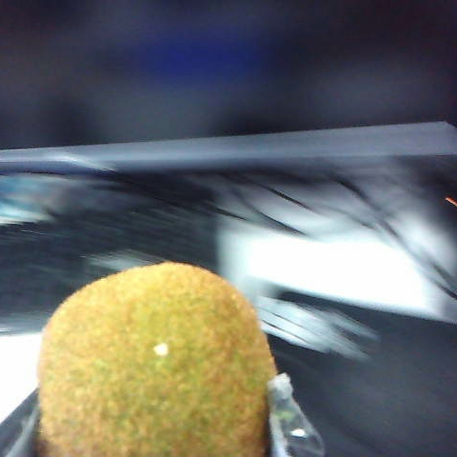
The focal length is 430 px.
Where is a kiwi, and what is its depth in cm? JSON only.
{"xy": [156, 367], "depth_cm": 8.3}
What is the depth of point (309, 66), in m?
0.318
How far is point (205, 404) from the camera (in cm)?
8.2
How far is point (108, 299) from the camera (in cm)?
9.3
